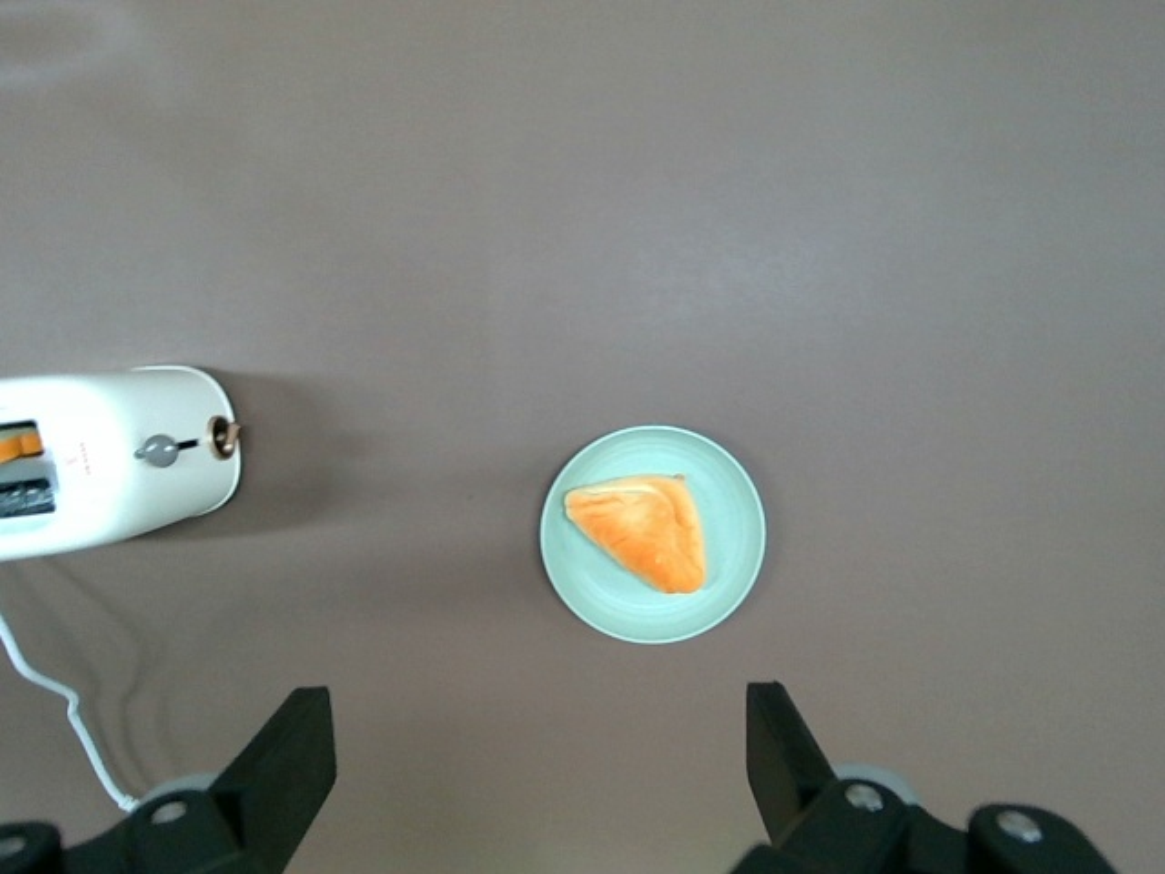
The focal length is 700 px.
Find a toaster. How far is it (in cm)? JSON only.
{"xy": [121, 492], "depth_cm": 49.8}
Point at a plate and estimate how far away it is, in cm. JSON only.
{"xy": [729, 477], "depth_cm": 63.4}
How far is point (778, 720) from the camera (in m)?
0.12
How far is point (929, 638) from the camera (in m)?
0.66
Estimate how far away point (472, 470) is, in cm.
64.8
